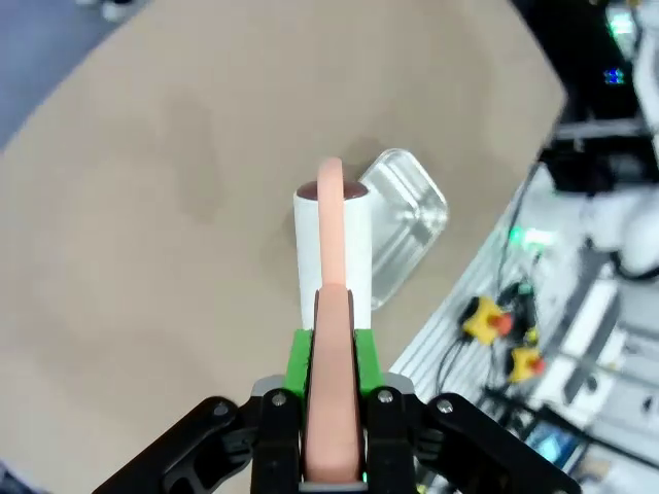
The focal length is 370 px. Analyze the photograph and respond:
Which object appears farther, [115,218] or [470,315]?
[470,315]

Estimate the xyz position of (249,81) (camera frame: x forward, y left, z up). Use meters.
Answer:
(0.421, 0.097, 0.210)

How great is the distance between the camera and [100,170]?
1.195 ft

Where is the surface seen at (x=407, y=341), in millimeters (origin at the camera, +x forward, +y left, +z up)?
(549, -119, -134)

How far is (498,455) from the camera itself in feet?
0.27

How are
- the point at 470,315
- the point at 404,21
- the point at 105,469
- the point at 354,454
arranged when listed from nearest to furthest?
1. the point at 354,454
2. the point at 105,469
3. the point at 404,21
4. the point at 470,315

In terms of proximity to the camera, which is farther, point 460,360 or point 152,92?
point 460,360

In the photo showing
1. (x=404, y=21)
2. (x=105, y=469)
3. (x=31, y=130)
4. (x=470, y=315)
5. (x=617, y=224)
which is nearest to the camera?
(x=31, y=130)

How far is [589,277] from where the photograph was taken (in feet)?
3.22

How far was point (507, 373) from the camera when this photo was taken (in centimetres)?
87.3

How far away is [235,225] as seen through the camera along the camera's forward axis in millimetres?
433

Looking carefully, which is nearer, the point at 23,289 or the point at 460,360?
the point at 23,289

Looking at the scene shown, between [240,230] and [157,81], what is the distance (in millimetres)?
208

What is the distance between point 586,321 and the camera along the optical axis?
961 mm

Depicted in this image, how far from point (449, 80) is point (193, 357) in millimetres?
551

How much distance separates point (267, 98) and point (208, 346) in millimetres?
313

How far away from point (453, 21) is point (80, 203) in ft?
2.05

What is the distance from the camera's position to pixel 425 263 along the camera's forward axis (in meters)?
0.55

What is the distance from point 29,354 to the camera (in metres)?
0.34

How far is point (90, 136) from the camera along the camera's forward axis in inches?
13.95

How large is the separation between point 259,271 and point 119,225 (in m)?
0.18

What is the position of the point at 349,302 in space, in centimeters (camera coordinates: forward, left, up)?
(16.0, -0.9, -2.1)

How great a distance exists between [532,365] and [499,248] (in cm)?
31.3
